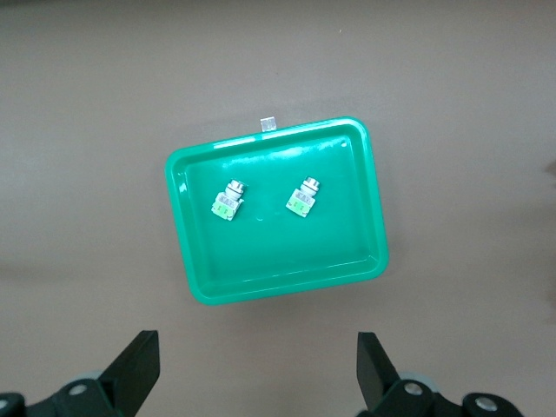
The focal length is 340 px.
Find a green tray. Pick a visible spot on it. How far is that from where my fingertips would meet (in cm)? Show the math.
Where the fingertips would meet: pixel (259, 339), depth ≈ 16.4 cm
Green tray: pixel (269, 252), depth ≈ 57.9 cm
Forward = object depth − fingertip depth = 57.9 − 16.4 = 41.5 cm
Right of the fingertips ≈ -0.8 cm
Down from the fingertips ≈ 0.6 cm
Total distance = √(forward² + right² + down²) = √(41.5² + (-0.8)² + 0.6²) = 41.5 cm
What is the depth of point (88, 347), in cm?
60.8
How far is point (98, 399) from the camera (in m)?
0.099
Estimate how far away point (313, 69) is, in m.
0.547
